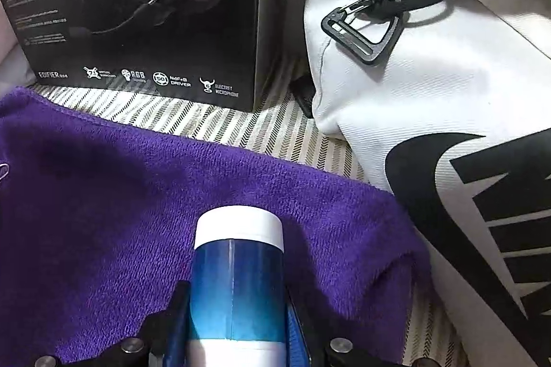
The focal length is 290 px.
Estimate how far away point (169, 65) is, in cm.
16.7
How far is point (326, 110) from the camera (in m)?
0.143
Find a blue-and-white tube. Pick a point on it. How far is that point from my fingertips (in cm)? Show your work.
Where the fingertips would meet: at (239, 296), depth ≈ 12.9 cm
Blue-and-white tube: at (236, 311), depth ≈ 9.1 cm
Ahead = object depth - fingertip depth = 9.1 - 12.9 = -3.8 cm
Right of the fingertips ≈ -0.1 cm
Down from the fingertips ≈ -0.6 cm
Distance = sqrt(ahead^2 + right^2 + down^2) = sqrt((-3.8)^2 + (-0.1)^2 + (-0.6)^2) = 3.8 cm
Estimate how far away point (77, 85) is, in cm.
20.4
